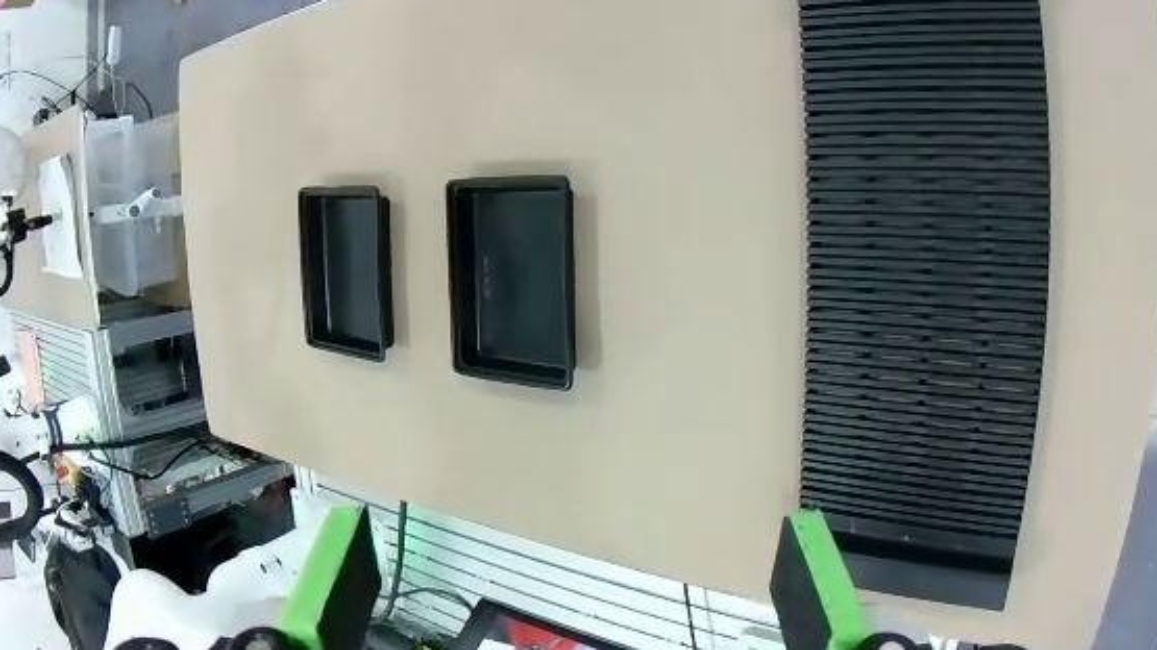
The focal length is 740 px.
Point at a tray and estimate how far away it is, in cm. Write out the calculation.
Pixel: (511, 226)
Endpoints: (508, 177), (514, 381)
Size in pixels = √((514 − 508)² + (381 − 177)²) = 204 px
True size ≈ 18.8 cm
Depth = focal length × true size / size in pixels = 740 × 18.8 / 204 = 68.2 cm
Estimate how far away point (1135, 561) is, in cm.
112.0
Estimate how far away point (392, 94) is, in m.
0.760
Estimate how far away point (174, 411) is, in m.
2.019
